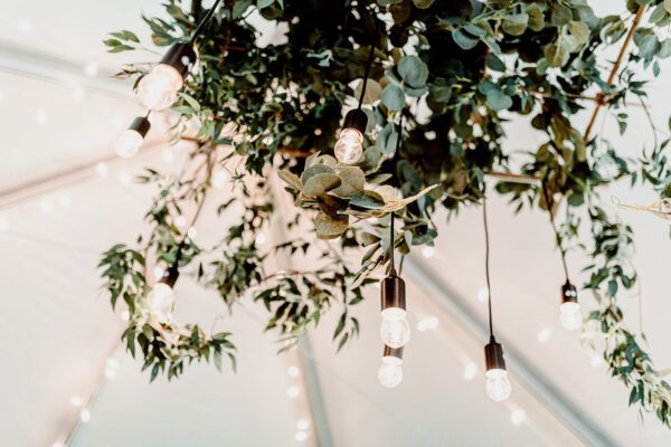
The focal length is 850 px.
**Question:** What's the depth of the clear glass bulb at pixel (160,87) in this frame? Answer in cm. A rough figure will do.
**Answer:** 102

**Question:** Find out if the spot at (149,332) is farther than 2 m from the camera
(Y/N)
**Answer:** N.

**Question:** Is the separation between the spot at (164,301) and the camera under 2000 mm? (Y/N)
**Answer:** Y.

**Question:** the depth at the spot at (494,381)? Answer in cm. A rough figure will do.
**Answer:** 120

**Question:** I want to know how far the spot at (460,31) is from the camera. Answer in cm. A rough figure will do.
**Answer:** 113

